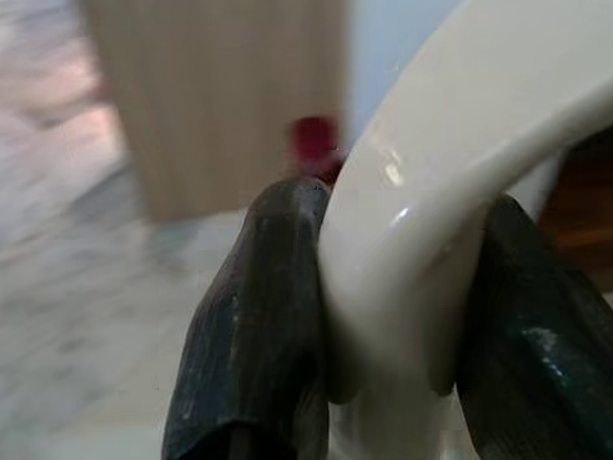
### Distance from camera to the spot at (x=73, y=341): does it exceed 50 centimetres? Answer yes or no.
yes

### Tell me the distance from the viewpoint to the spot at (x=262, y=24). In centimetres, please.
It's about 87.6 centimetres away.

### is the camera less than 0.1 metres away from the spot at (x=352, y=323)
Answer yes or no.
yes

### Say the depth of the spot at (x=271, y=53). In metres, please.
It's 0.914 metres away.

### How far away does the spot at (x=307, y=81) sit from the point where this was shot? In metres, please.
I'd estimate 0.968 metres.

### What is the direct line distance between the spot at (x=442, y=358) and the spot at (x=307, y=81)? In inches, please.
Approximately 37.4 inches.

